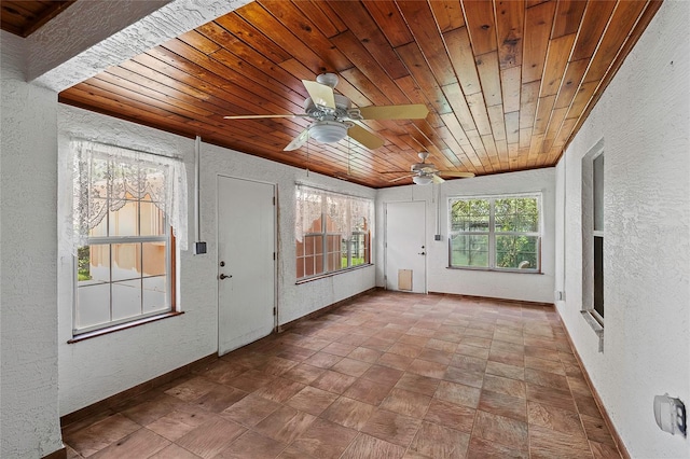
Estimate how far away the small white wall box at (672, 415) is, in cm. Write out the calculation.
Edge pixels: (667, 393), (667, 432)
True size ≈ 15.2 cm
Size in the image = 432 - 393 = 39 px
Focal length ≈ 300 px
Distance = focal length × true size / size in the image = 300 × 15.2 / 39 = 116.9 cm
